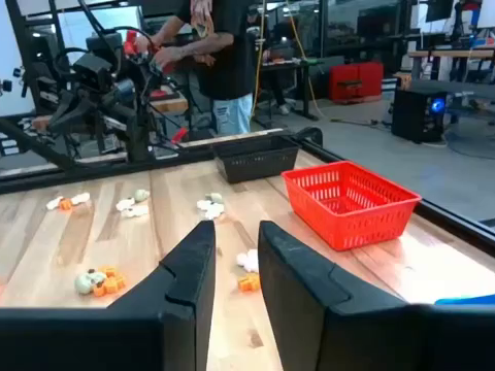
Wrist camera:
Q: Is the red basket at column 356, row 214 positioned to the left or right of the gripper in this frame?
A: right
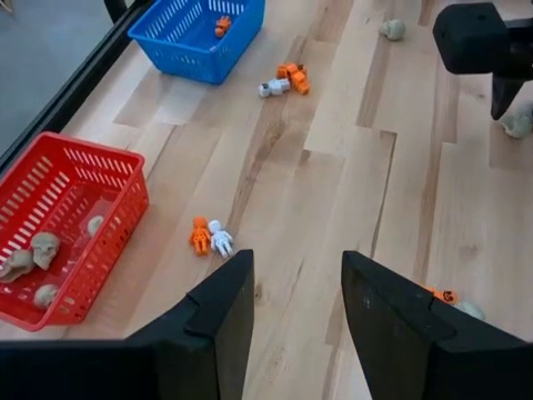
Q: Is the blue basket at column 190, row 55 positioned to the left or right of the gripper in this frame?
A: left
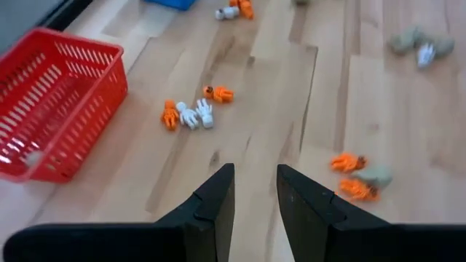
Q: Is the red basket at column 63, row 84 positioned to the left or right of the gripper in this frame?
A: left
